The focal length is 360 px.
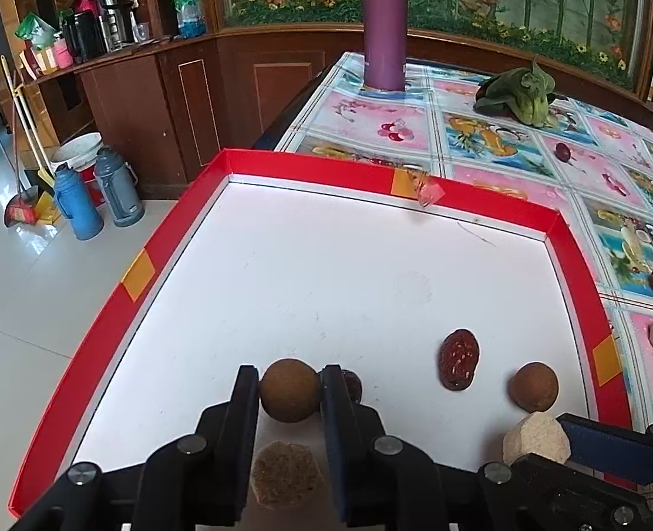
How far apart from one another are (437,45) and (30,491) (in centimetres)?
141.5

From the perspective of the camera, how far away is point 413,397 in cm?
15.4

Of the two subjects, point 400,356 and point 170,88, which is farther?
point 170,88

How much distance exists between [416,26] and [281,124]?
1.116 m

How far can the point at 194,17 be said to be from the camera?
1064 millimetres

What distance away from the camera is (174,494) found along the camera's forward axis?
5.5 cm

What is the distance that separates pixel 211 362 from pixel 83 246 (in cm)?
158.8

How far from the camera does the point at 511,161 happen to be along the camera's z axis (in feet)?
1.113

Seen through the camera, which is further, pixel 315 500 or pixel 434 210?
pixel 434 210

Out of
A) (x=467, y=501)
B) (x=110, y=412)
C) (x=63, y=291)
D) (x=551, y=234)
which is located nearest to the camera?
(x=467, y=501)

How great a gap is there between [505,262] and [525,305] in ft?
0.122

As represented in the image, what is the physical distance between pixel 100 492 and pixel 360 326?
5.66 inches

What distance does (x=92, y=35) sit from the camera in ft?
3.435

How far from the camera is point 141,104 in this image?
1211mm

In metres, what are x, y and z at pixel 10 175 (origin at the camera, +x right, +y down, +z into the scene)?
(-2.500, -0.790, 2.006)

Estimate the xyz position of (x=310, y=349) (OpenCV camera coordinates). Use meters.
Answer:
(-0.007, 0.040, 0.169)

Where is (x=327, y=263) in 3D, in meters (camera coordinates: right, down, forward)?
(0.001, -0.001, 0.212)

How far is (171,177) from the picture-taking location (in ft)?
4.811

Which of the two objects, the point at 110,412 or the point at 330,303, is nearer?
the point at 110,412

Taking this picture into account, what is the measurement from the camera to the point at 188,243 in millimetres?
217

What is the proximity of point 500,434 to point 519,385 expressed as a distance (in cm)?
2.5

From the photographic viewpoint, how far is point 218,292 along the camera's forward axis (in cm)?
19.1

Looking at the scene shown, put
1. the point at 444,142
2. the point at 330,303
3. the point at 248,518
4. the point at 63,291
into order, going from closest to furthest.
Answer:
1. the point at 248,518
2. the point at 330,303
3. the point at 444,142
4. the point at 63,291
